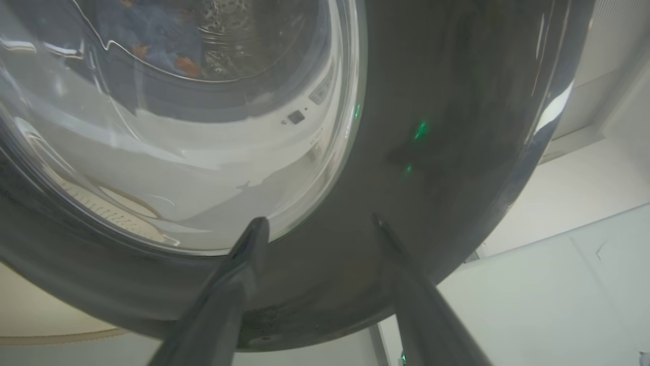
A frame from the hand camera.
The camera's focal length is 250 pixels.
The z-distance from the camera to pixel (x=98, y=349) is 38.9 cm.
Between pixel (x=98, y=349) and pixel (x=138, y=352), the distance is 7.1 cm.
The camera sees pixel (x=138, y=352) at a depth of 44.0 cm.
